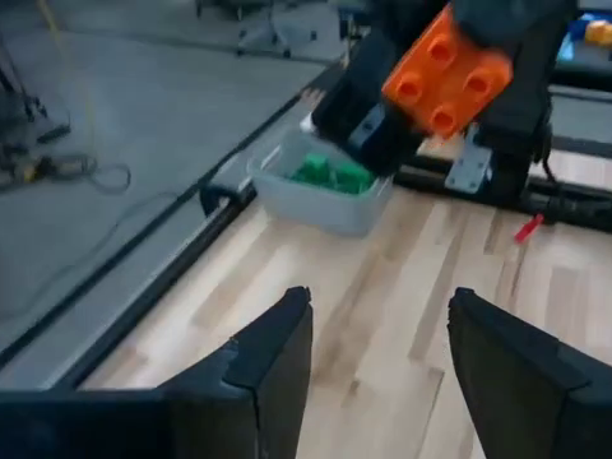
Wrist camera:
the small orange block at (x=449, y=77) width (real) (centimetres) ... 3.2
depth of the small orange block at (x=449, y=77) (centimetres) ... 14.0
